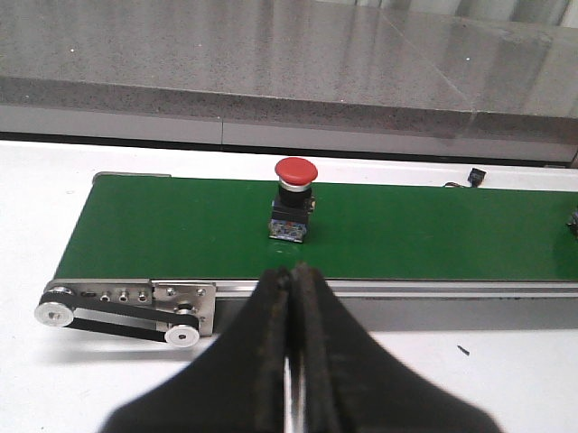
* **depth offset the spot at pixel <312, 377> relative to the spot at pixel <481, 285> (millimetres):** -338
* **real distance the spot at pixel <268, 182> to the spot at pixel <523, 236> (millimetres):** 278
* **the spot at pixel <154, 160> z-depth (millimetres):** 632
